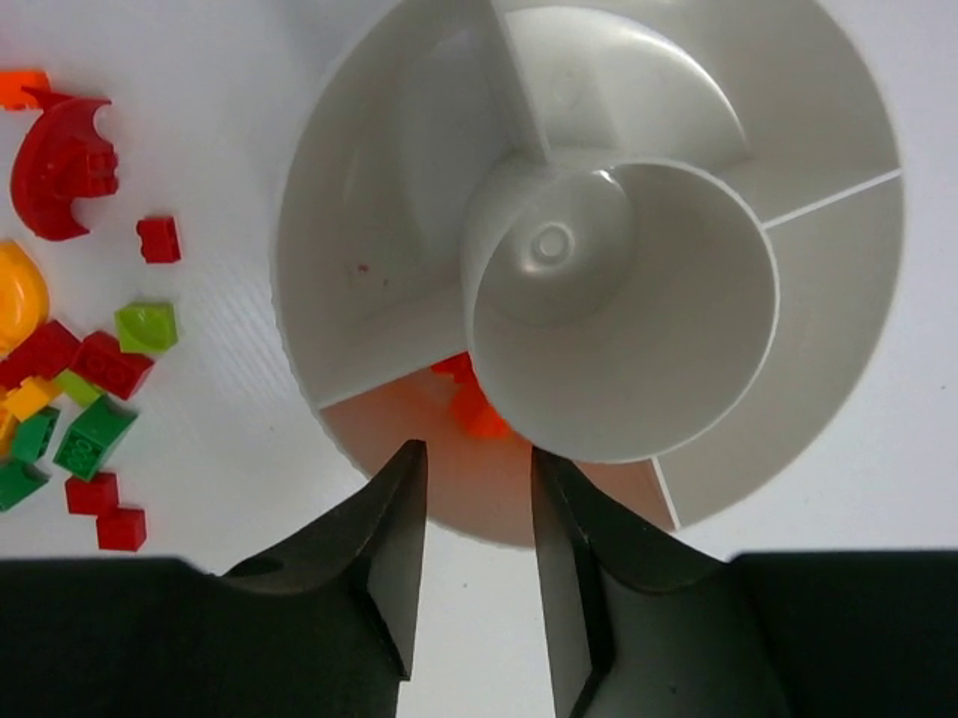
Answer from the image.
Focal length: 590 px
Q1. If the robot clears objects from right to left in the image, which does it pick first, the red lego brick at (117,373) or the central cup?
A1. The central cup

Q2. Is the right half of the image free of the red lego brick at (117,373)?
A2. Yes

Q3. To shift a zoomed-in viewing window from the central cup over to the small green brick at (144,325), would the window move right or left?
A3. Left

